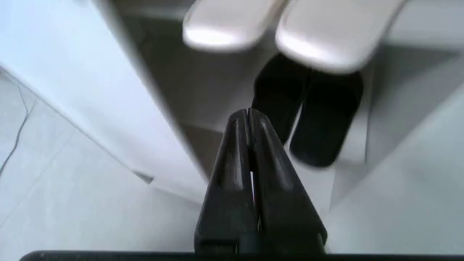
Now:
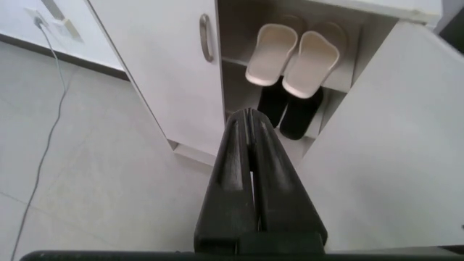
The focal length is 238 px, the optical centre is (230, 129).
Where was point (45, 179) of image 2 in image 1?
out of view
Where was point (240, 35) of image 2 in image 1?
out of view
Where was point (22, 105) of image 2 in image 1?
out of view
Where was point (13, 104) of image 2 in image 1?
out of view
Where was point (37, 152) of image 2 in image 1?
out of view
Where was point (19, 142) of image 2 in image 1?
out of view
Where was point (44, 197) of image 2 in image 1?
out of view
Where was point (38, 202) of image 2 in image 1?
out of view
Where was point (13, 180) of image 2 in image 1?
out of view
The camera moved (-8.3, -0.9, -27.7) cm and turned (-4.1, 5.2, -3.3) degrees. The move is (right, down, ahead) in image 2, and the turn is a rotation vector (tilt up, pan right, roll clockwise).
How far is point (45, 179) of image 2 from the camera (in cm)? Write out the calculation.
Same point in image 1: out of view, so can't triangulate
Estimated depth ~ 101.9 cm
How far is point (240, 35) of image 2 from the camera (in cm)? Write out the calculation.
Same point in image 1: out of view, so can't triangulate
Estimated depth ~ 61.3 cm
